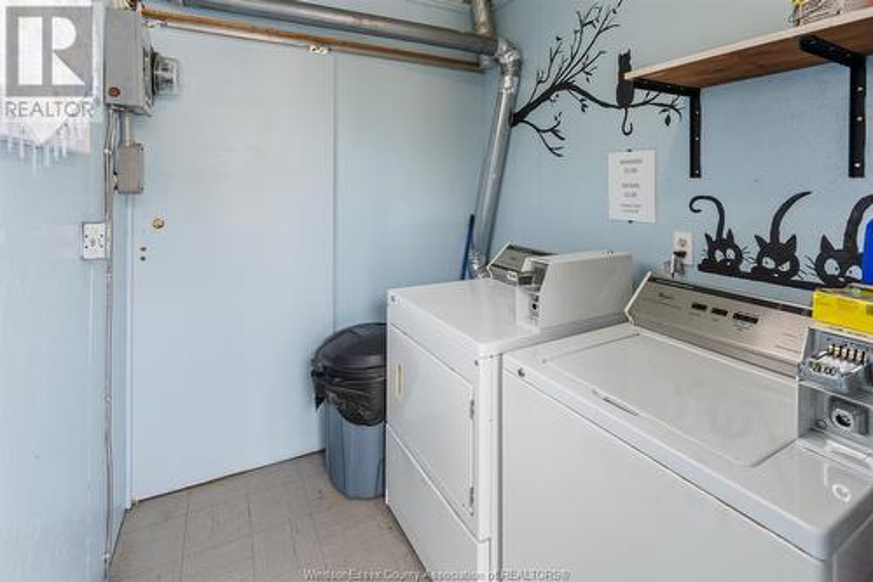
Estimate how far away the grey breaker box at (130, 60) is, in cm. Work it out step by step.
Endpoints: (126, 8), (128, 109)
Real size ≈ 37.3 cm
Size in pixels = √((128 - 126)² + (109 - 8)²) = 101 px
Focal length ≈ 480 px
Depth = focal length · real size / size in pixels = 480 · 37.3 / 101 = 177.3 cm
